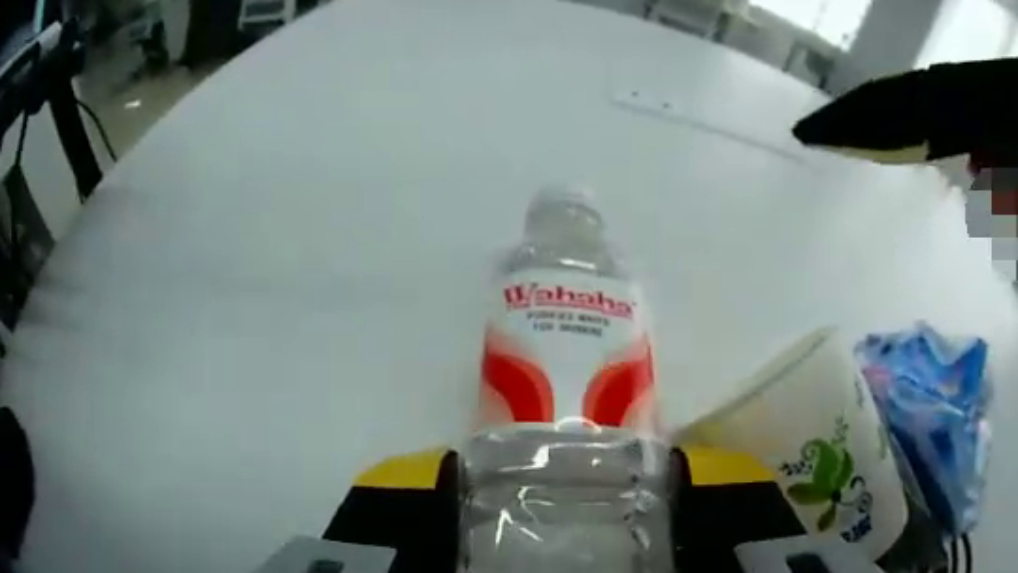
Prompt: How far away does the red-white label near 568,342 sit from the point where this was shot? Reply in plain English.
Response: I'd say 97 mm.

Prompt: How far away does the paper cup near 805,417 sit from the point where this was shot? Reply in plain English.
Response: I'd say 93 mm.

Prompt: Edge to edge, how wide is the red-white label near 568,342? Reply in plain English.
Response: I'd say 43 mm.

